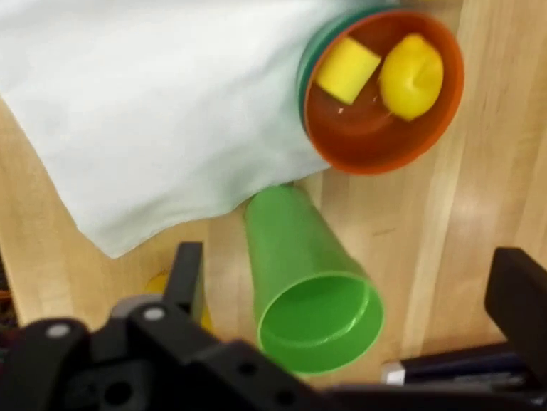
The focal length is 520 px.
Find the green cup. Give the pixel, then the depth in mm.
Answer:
[302, 252], 374 mm

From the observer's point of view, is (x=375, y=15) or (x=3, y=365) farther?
(x=375, y=15)

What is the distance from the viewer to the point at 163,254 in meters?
0.480

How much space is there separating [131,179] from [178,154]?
45 millimetres

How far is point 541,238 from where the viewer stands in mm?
566

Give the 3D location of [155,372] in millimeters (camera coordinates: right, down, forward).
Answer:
(-25, 35, 107)

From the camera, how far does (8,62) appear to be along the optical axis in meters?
0.367

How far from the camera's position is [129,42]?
381 mm

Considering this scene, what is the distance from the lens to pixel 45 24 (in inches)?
14.24

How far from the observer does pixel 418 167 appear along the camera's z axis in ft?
1.607

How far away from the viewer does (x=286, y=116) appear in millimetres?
435

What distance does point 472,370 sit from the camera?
62.3 centimetres

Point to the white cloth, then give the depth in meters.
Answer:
[153, 95], 0.403 meters

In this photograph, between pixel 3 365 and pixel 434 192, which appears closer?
pixel 3 365

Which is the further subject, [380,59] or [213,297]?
[213,297]

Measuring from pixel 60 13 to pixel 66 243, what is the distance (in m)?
0.194

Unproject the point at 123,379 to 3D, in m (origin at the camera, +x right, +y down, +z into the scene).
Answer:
(-0.032, 0.037, 0.109)

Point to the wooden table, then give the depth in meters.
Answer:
(545, 129), 0.496 meters

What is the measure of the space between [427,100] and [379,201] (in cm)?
13.0

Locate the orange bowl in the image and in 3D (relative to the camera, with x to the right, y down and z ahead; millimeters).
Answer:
(374, 145), at (84, -50, 437)

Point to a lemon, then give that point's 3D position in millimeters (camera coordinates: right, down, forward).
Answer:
(410, 76), at (99, -94, 384)

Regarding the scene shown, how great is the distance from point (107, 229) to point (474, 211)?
1.158ft
